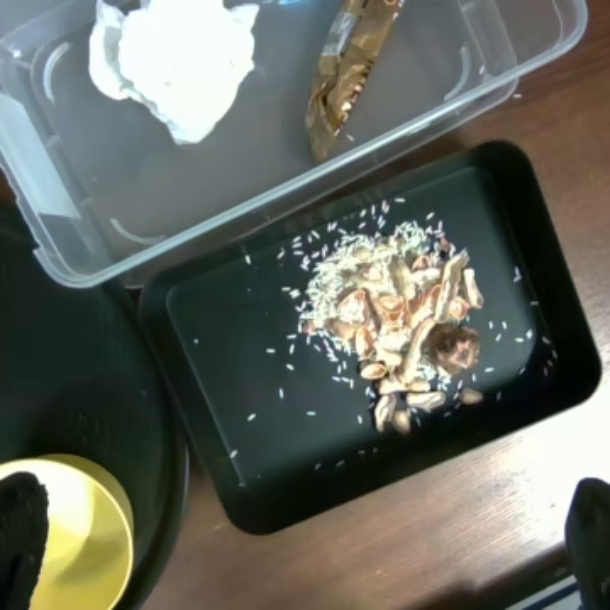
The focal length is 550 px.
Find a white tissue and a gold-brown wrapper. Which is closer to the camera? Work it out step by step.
White tissue: pixel (170, 49), depth ~ 31.3 cm
Gold-brown wrapper: pixel (344, 61), depth ~ 35.5 cm
Compare the depths: 31.3 < 35.5
Answer: white tissue
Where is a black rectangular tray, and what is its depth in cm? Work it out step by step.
Location: (295, 451)
Edges: (183, 416), (563, 257)
Apparent size = sqrt((563 - 183)**2 + (416 - 257)**2) = 412 px
Actual size ~ 27.7 cm
Depth = focal length * actual size / apparent size = 550 * 27.7 / 412 = 37.0 cm
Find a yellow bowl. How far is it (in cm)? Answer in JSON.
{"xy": [92, 522], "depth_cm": 38.9}
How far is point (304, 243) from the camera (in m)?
0.39
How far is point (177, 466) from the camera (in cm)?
39.2
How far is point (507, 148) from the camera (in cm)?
35.9
